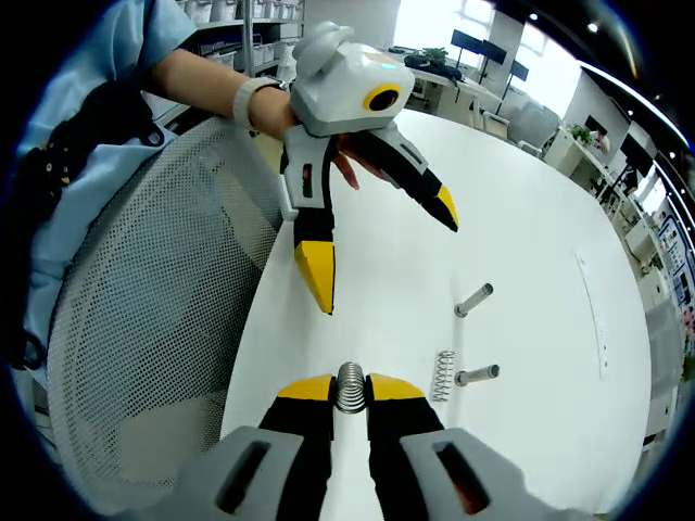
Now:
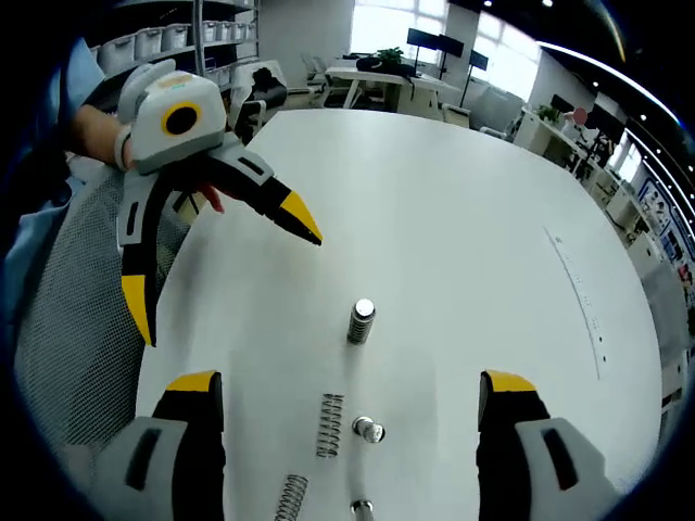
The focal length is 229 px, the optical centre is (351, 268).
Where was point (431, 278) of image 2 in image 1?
[502, 275]
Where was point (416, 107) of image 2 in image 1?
[457, 110]
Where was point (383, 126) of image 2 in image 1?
[451, 135]
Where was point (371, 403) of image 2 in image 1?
[469, 361]
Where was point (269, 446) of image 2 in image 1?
hidden
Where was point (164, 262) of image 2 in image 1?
[261, 229]
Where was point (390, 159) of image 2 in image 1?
[463, 170]
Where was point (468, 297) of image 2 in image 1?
[524, 293]
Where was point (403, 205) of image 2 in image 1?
[479, 214]
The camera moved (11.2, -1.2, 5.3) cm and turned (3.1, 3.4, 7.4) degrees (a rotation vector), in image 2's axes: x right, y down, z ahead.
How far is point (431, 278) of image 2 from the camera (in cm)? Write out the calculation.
Match in image 1: (502, 275)
Lens distortion: too large to triangulate
Estimated depth ~ 23.0 cm
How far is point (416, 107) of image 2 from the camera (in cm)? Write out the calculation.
Match in image 1: (457, 110)
Lens distortion: too large to triangulate
Estimated depth ~ 196.5 cm
